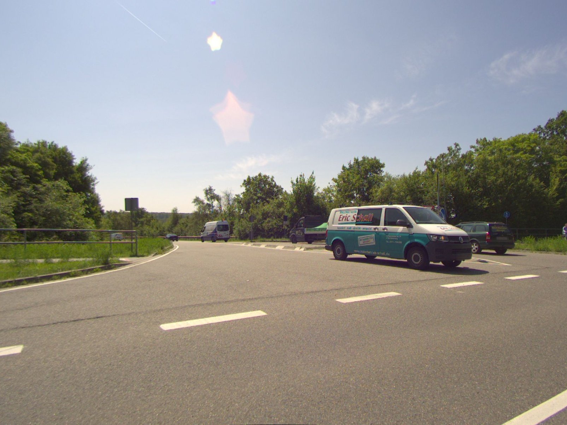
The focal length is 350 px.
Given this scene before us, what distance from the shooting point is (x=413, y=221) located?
10384 mm

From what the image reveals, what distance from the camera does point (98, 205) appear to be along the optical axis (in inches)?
1712

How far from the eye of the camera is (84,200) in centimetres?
3880

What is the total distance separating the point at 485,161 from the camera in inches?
1416

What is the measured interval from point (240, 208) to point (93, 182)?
2005 centimetres

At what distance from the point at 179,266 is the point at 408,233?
6.88 m

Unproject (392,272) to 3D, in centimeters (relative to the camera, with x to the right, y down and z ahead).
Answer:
(283, 150, 910)

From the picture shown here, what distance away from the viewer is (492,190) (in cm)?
3397

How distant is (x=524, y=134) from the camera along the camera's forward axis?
1551 inches

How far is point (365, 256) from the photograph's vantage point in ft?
43.8

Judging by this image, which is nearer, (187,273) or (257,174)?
(187,273)

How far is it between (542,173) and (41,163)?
53.7 metres

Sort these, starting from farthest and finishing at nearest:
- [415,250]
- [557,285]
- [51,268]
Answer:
[415,250], [51,268], [557,285]

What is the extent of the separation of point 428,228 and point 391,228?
1263 millimetres

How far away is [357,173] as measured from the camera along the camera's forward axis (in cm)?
4437

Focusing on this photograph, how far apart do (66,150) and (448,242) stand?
42.0 metres

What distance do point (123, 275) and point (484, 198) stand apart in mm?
34800

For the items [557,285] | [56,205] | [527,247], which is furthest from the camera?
[56,205]

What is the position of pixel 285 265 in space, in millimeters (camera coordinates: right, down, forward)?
(44, 1518, 10460)

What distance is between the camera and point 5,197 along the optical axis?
2185 cm

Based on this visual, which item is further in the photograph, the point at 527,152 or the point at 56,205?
the point at 527,152

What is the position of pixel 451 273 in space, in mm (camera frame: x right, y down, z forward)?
(4342, 1512, 9079)

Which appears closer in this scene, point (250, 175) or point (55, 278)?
point (55, 278)
